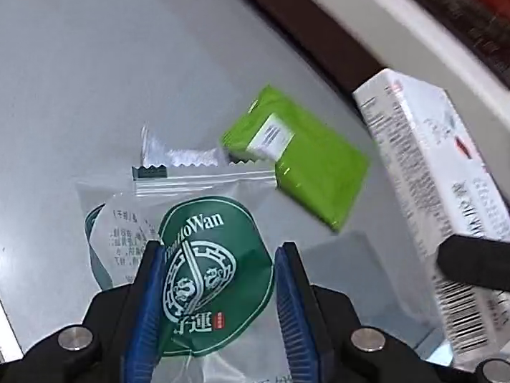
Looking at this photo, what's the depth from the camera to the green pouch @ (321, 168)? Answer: around 33.8 centimeters
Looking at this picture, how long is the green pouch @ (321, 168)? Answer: around 11.2 centimeters
